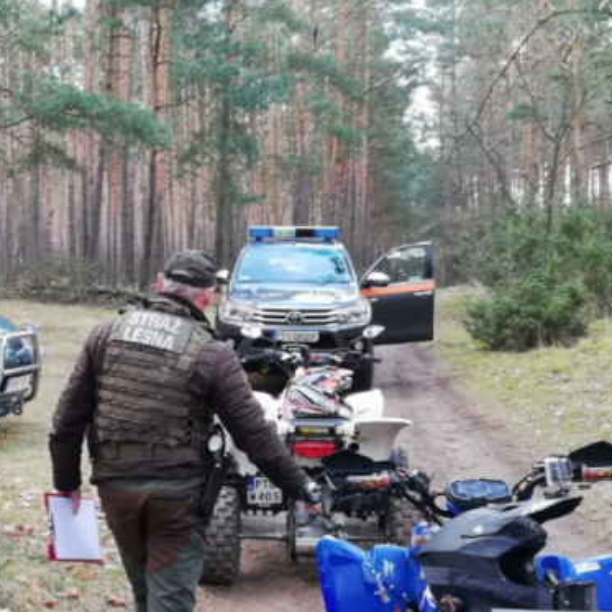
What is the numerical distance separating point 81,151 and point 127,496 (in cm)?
3461

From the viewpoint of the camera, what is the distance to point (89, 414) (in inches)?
158

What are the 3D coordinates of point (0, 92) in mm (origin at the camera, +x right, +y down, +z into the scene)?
(-5334, -3727, 18290)

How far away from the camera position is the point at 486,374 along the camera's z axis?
50.6ft

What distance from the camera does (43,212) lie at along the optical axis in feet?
145

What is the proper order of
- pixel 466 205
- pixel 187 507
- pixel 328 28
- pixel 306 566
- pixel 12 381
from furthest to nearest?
pixel 466 205, pixel 328 28, pixel 12 381, pixel 306 566, pixel 187 507

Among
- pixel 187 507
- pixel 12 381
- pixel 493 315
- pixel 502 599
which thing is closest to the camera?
pixel 502 599

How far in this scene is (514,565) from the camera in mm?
3048

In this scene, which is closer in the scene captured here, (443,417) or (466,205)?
(443,417)

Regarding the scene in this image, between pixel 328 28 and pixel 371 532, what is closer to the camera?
pixel 371 532

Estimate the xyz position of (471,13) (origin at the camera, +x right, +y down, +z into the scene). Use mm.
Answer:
(6575, -11663, 43541)

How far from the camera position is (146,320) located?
3893 millimetres

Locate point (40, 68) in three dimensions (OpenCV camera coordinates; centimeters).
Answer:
(-935, -836, 3695)

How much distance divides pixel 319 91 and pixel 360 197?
445cm

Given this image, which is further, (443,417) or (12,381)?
(443,417)

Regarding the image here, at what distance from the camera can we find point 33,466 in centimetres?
876

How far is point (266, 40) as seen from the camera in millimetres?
43086

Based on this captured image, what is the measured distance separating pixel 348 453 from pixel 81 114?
14889mm

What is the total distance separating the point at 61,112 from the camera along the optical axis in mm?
19053

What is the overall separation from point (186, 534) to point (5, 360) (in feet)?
19.1

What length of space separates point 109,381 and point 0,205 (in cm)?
4252

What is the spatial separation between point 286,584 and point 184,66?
78.6ft

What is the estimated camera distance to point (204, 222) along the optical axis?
171ft
